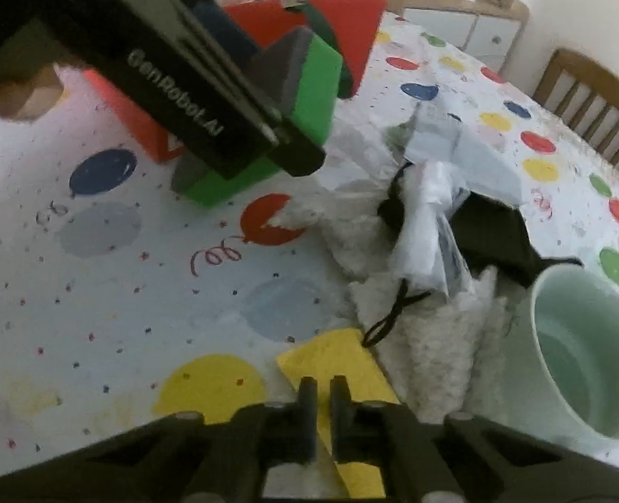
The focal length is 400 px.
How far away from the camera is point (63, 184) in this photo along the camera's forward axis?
0.24m

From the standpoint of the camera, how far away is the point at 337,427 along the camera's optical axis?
0.09 metres

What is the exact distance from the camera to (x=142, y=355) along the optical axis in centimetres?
17.9

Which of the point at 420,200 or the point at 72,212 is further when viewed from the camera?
the point at 72,212

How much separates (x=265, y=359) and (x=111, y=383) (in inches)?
3.01

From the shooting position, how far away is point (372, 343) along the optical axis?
18.8 centimetres

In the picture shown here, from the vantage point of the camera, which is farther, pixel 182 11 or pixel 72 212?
pixel 72 212

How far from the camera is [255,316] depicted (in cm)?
20.4

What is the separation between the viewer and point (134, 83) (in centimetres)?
8.8

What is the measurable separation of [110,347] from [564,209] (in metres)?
0.38

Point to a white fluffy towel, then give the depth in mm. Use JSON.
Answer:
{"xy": [443, 351], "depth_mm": 162}

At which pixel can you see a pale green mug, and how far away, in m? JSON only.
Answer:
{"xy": [589, 351], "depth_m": 0.173}

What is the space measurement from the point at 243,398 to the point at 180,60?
143 mm

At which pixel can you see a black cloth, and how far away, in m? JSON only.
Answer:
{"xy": [492, 232], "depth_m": 0.201}

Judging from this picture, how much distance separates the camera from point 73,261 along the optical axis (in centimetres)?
20.5

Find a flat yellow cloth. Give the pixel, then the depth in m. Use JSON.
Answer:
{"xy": [334, 362], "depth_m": 0.184}

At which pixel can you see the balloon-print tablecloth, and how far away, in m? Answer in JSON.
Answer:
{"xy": [89, 275], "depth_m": 0.201}

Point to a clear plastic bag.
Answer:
(429, 226)

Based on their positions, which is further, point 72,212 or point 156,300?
point 72,212

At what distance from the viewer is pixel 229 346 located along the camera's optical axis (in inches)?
7.51

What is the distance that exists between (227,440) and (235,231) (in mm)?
172

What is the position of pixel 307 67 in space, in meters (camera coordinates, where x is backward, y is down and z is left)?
(-0.170, -0.084, 0.002)

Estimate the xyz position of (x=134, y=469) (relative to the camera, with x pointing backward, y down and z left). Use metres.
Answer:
(-0.060, 0.038, 0.032)
